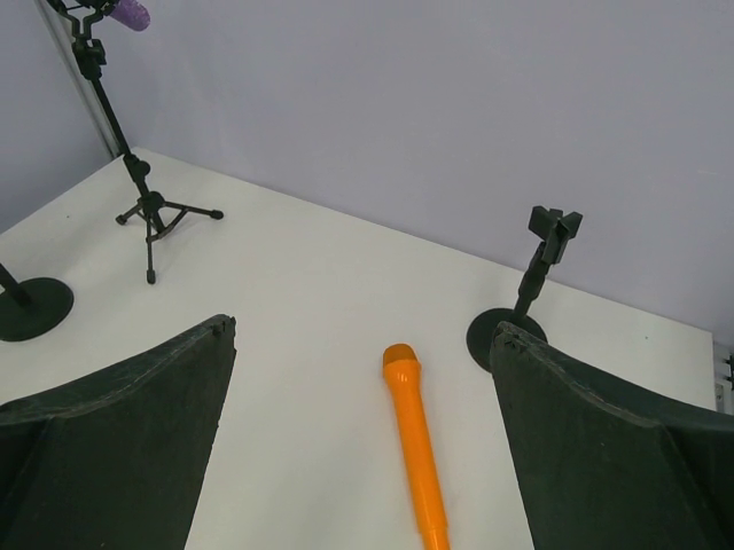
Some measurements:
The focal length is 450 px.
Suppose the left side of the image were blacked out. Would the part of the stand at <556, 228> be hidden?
No.
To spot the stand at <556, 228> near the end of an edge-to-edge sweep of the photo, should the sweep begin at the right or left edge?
Left.
